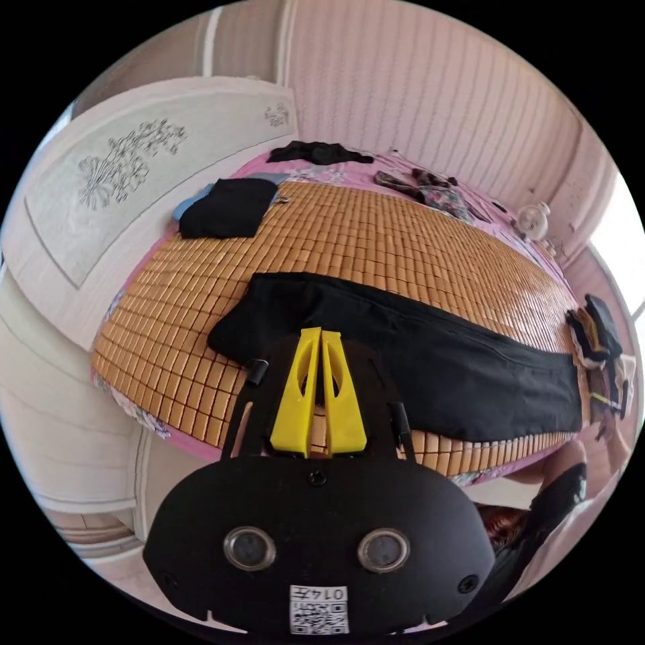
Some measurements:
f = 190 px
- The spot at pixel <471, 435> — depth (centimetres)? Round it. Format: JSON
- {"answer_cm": 28}
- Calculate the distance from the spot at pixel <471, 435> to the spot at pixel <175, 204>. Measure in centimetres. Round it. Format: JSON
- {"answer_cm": 120}
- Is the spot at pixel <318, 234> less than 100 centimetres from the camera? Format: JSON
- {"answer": true}
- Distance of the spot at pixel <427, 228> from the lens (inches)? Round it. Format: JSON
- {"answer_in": 25}
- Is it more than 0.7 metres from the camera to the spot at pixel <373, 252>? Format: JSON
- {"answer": false}
